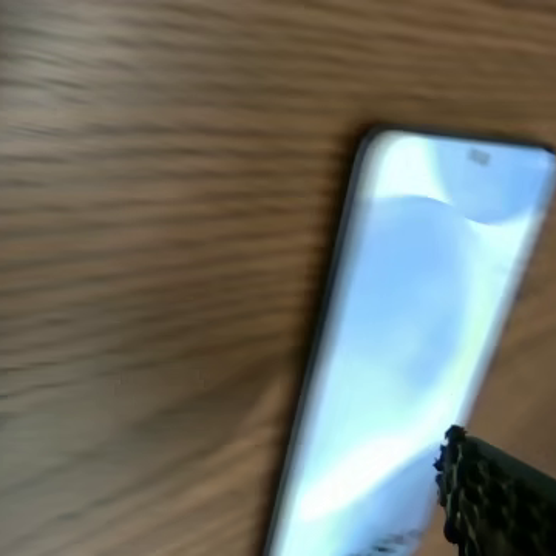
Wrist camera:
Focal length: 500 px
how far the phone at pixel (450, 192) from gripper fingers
8.8 cm.
